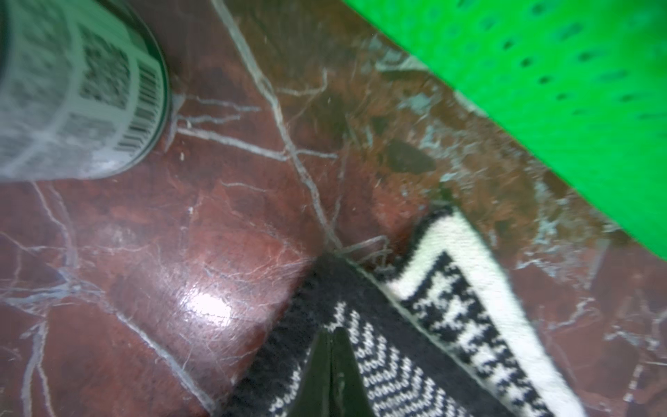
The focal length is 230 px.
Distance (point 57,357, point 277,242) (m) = 0.12
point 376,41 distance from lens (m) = 0.11
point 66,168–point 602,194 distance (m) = 0.23
